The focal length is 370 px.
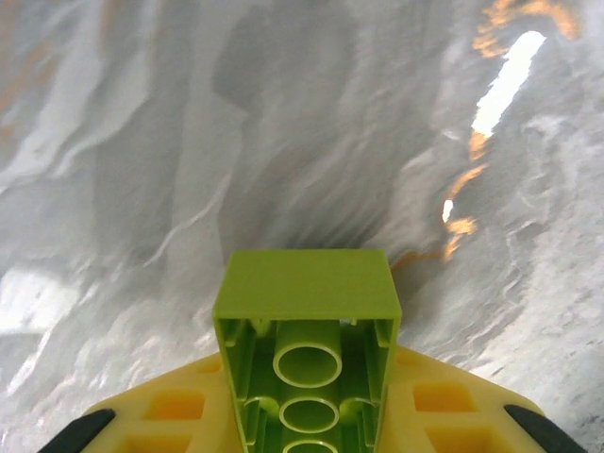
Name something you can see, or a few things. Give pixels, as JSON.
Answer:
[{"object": "lime brick", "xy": [307, 321]}]

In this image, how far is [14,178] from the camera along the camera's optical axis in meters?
0.09

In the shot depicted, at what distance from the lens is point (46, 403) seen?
12.8 cm

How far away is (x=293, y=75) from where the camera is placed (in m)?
0.07

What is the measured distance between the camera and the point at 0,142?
0.270 ft

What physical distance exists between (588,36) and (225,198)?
7.5 centimetres

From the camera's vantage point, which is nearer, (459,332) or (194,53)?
(194,53)

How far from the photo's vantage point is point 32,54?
73mm

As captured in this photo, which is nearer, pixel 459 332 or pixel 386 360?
pixel 386 360

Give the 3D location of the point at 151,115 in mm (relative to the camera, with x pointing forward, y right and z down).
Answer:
(76, -32, -23)

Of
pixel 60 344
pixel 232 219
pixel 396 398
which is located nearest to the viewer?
pixel 396 398

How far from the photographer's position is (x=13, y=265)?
9.9 cm

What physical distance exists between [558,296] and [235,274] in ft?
0.25

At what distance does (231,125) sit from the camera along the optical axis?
0.08m

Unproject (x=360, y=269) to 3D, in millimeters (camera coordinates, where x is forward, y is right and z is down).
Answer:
(71, 11, 8)

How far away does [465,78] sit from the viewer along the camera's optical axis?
0.223 ft

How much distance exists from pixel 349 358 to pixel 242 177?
4.6 cm

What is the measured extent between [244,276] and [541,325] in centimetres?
7.7
